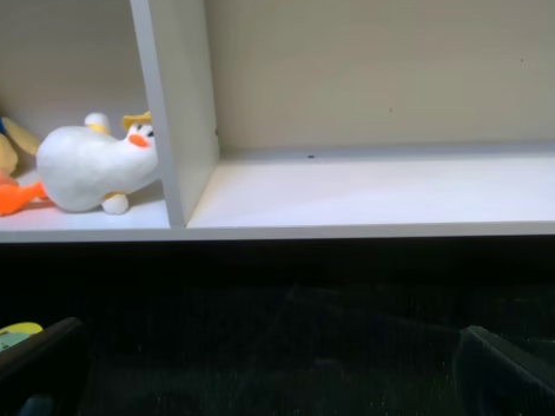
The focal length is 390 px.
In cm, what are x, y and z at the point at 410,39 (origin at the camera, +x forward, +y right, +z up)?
(42.6, 14.8, 18.7)

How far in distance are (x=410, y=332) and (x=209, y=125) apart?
0.921 ft

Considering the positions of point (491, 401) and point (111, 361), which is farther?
point (111, 361)

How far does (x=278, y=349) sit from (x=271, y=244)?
10.6 cm

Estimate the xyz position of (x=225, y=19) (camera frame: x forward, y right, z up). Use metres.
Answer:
(0.416, -0.056, 0.204)

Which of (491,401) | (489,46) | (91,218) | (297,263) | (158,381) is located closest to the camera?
(491,401)

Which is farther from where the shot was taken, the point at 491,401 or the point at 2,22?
the point at 2,22

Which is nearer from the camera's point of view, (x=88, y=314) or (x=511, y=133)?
(x=88, y=314)

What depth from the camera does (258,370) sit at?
0.285 meters

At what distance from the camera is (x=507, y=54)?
0.434 meters

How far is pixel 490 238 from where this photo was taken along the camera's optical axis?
0.360 metres

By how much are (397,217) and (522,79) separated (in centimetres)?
27.0

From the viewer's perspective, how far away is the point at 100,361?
11.82 inches

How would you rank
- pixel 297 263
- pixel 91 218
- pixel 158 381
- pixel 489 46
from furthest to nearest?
pixel 489 46
pixel 297 263
pixel 91 218
pixel 158 381

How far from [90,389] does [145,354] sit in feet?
0.146

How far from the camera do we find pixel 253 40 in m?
0.426

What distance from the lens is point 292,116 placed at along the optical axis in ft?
1.522

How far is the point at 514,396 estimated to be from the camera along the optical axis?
0.242ft

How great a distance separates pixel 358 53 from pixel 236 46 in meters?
0.137

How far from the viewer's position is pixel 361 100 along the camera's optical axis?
45.6 cm

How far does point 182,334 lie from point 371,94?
1.093 feet

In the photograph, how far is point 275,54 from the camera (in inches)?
17.03

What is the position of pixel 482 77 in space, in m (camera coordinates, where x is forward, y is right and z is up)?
(0.444, 0.237, 0.151)
